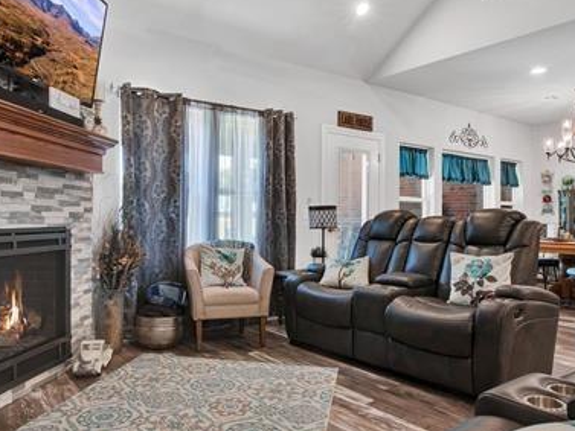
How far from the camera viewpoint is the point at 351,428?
2.32 m

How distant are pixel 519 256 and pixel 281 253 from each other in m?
2.27

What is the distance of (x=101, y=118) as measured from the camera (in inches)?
141

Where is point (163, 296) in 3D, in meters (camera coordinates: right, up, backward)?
(-1.07, -0.70, -3.89)

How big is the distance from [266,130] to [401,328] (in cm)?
252

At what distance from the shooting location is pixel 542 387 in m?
1.45

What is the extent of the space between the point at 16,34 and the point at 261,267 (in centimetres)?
241

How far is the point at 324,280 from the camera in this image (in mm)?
3785

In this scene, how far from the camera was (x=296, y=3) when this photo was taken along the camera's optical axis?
14.0 feet

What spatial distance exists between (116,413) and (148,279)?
5.40 feet

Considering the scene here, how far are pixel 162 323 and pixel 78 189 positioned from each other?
4.10 feet

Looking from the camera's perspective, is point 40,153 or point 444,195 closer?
point 40,153

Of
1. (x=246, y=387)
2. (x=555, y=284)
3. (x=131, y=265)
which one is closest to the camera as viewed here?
(x=246, y=387)

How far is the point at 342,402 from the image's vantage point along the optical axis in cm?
265

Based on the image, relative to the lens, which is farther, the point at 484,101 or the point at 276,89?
the point at 484,101

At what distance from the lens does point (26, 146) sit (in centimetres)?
254

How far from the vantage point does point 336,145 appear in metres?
5.36

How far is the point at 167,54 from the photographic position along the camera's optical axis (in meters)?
4.17

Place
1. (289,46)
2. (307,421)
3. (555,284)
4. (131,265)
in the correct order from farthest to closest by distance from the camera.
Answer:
(555,284)
(289,46)
(131,265)
(307,421)

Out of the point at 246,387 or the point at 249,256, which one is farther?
the point at 249,256

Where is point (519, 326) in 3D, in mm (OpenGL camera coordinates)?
(1304, -629, -2609)

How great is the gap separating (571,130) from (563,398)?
5.42 m

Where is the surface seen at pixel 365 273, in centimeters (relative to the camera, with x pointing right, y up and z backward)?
(63, -47, -372)
